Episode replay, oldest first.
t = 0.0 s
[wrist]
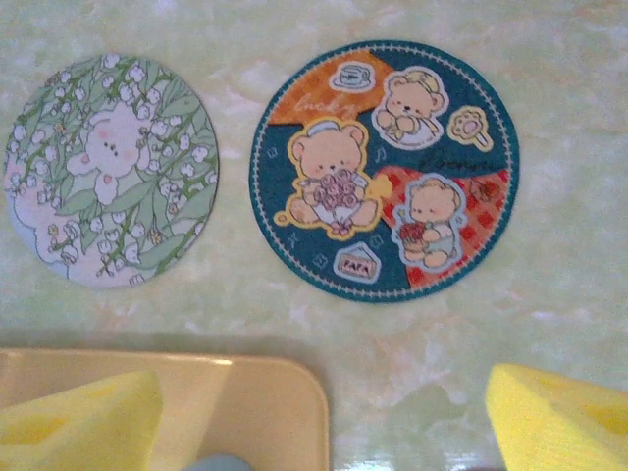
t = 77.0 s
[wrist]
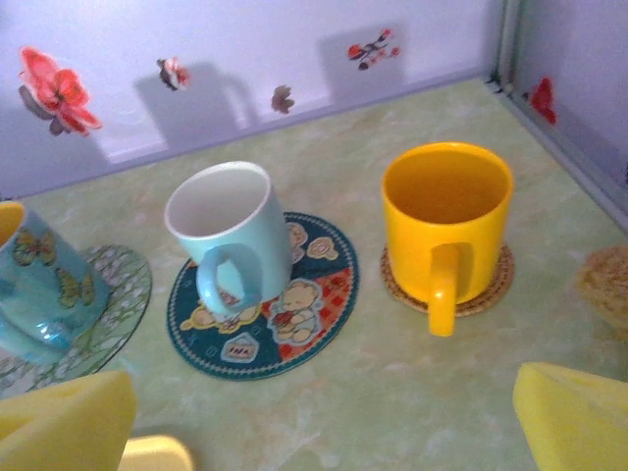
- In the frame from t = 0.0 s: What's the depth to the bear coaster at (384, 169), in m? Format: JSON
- {"estimate_m": 0.262}
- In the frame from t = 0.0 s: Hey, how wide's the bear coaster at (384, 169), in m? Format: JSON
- {"estimate_m": 0.183}
